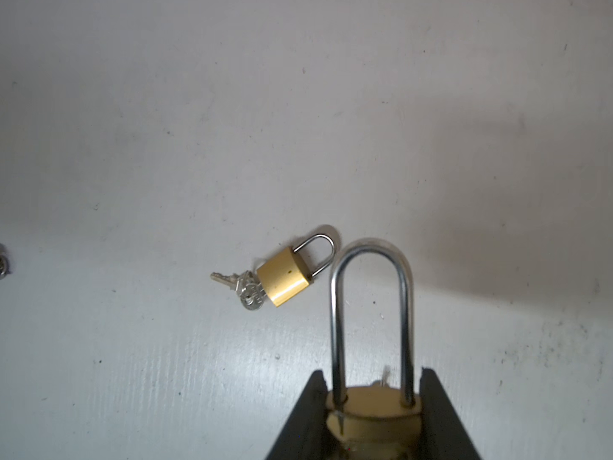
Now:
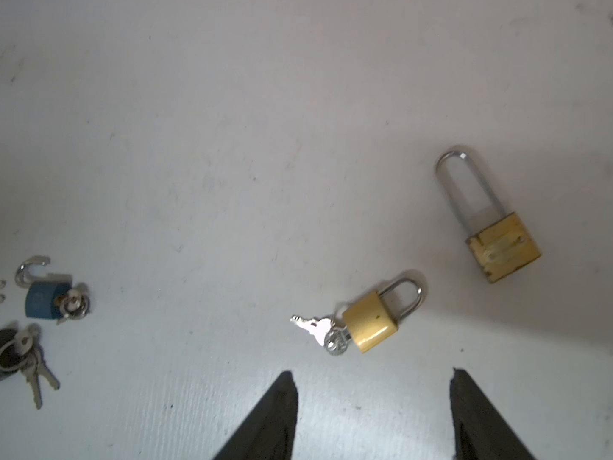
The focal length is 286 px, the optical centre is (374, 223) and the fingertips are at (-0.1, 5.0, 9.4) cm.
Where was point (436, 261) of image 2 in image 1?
[351, 216]
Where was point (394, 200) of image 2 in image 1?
[311, 154]
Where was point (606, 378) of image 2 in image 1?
[503, 325]
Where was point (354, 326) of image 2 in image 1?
[267, 282]
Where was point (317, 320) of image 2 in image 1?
[237, 276]
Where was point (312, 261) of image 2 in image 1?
[229, 217]
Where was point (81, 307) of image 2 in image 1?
out of view
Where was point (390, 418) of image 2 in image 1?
[307, 366]
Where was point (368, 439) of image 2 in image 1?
[287, 386]
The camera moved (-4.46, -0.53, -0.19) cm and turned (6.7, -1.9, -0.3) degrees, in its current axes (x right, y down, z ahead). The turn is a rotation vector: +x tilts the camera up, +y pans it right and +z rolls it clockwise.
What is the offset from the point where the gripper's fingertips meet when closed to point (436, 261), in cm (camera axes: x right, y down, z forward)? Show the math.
Match in image 1: (351, 216)
Lens distortion: small
Without the rotation = (351, 216) rotated by (-6.7, 1.9, 0.3) degrees = (360, 249)
Disparity in x = 360 - 436 = -76 px
Pixels from centre = 360 - 374 = -14 px
Depth = (focal length * move right - pixels from centre * move ahead) / disparity = (286 * (-4.46) - (-14) * (-0.19)) / (-76) = (-1275.56 - 2.66) / (-76) = -1278.22 / (-76) = 16.8 cm
Right of the camera = (x - centre x) * depth / focal length = (436 - 374) * 16.8 / 286 = 3.6 cm
Down from the camera = (y - centre y) * depth / focal length = (261 - 223) * 16.8 / 286 = 2.2 cm
From the fingertips = (right, down, depth) - fingertips = (3.6, 2.2, 16.8) - (-0.1, 5.0, 9.4) = (3.7, -2.8, 7.4) cm
Would the fingertips close on that exact spot? no
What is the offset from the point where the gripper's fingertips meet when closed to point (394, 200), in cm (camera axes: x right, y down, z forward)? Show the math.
Match in image 1: (311, 154)
Lens distortion: small
Without the rotation = (311, 154) rotated by (-6.7, 1.9, 0.3) degrees = (322, 189)
Disparity in x = 322 - 394 = -72 px
Pixels from centre = 322 - 374 = -52 px
Depth = (focal length * move right - pixels from centre * move ahead) / disparity = (286 * (-4.46) - (-52) * (-0.19)) / (-72) = (-1275.56 - 9.88) / (-72) = -1285.44 / (-72) = 17.9 cm
Right of the camera = (x - centre x) * depth / focal length = (394 - 374) * 17.9 / 286 = 1.3 cm
Down from the camera = (y - centre y) * depth / focal length = (200 - 223) * 17.9 / 286 = -1.4 cm
From the fingertips = (right, down, depth) - fingertips = (1.3, -1.4, 17.9) - (-0.1, 5.0, 9.4) = (1.4, -6.4, 8.5) cm
Would the fingertips close on that exact spot? no
